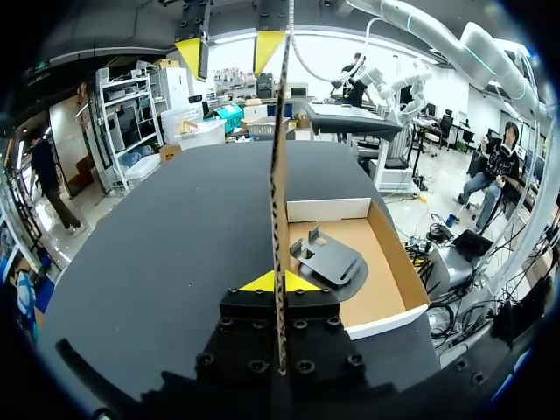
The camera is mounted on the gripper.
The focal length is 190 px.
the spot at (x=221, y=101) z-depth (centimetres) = 409
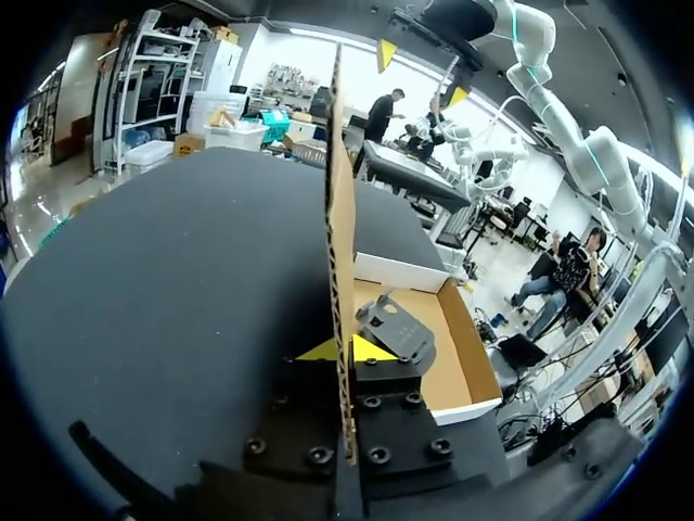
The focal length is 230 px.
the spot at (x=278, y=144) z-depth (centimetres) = 144
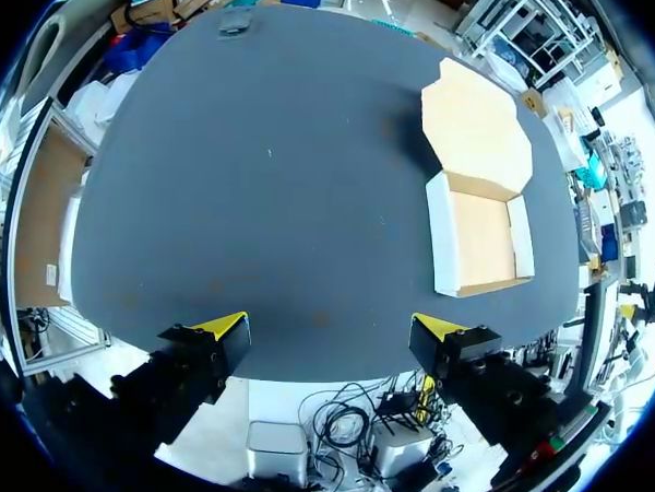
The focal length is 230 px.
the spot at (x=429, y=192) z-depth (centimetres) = 27
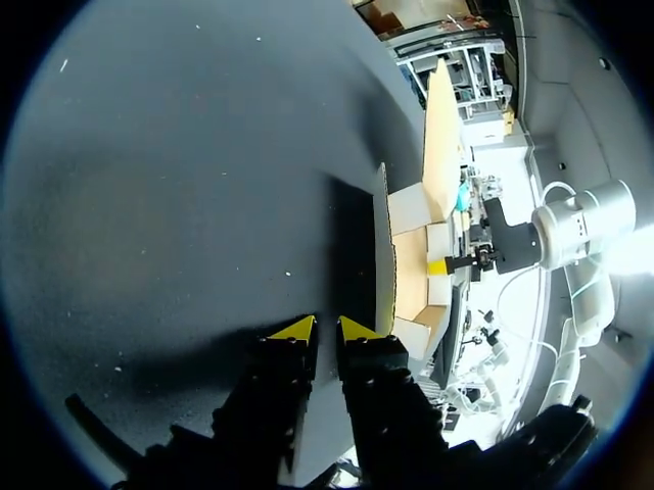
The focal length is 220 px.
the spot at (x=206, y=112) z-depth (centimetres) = 7
